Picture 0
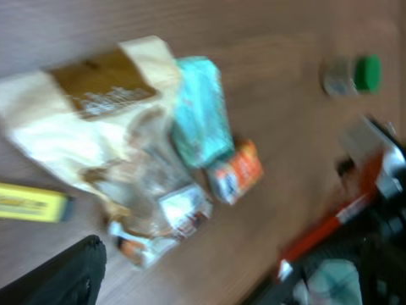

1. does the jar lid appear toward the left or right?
Right.
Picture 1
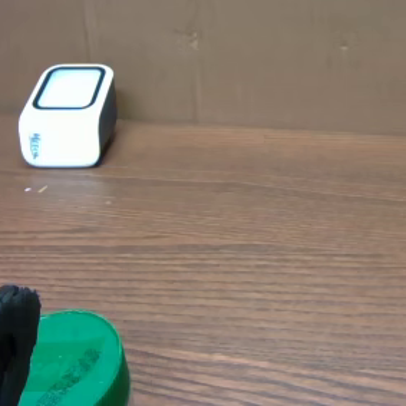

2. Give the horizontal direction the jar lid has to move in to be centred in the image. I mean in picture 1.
Right.
